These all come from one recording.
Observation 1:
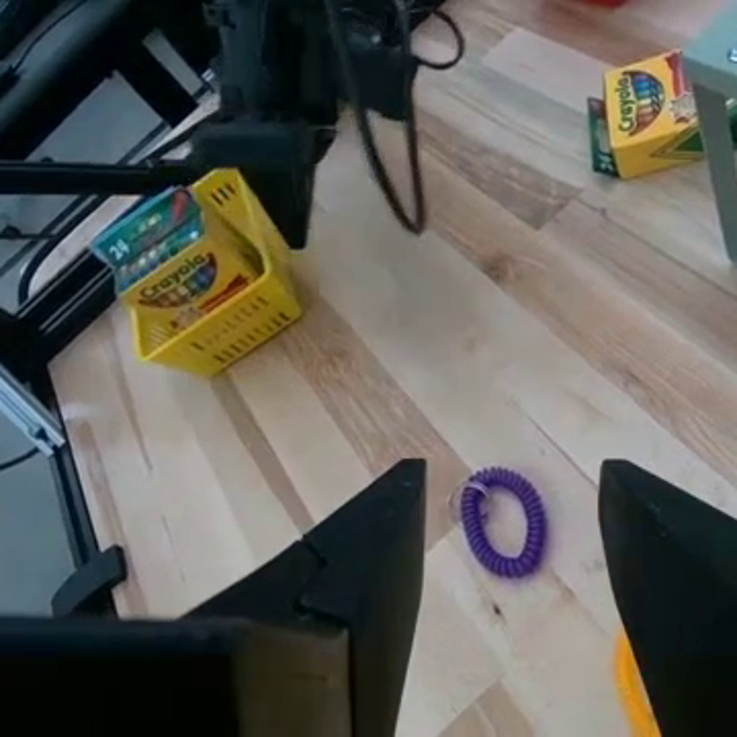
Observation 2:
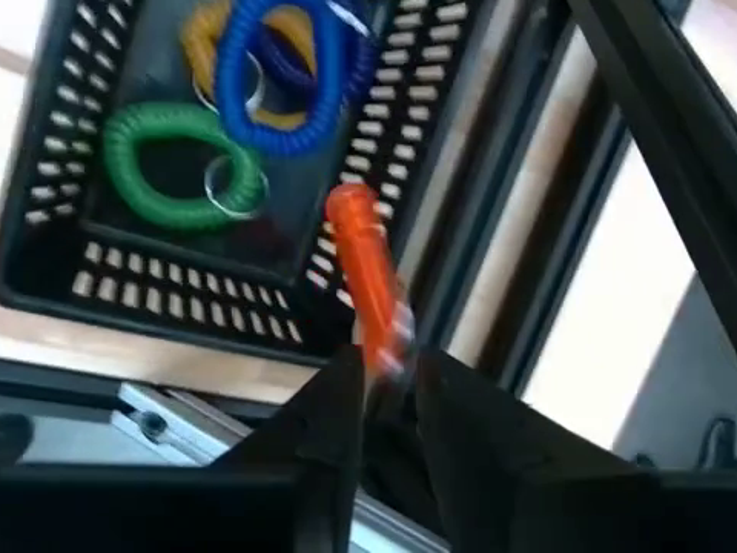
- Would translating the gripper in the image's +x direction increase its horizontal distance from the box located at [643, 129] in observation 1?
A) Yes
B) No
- B
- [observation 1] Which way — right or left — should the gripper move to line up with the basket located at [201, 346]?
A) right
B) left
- B
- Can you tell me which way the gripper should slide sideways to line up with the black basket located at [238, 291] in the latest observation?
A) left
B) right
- A
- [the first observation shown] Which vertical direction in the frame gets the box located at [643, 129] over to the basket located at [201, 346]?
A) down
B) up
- A
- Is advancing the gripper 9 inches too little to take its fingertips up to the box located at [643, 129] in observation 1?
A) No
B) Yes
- B
